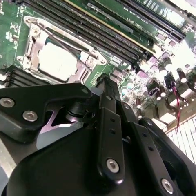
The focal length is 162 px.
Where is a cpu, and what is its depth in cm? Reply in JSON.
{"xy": [57, 61], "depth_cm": 19.7}
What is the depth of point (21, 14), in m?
0.17
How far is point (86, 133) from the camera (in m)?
0.08
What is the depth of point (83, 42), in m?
0.18
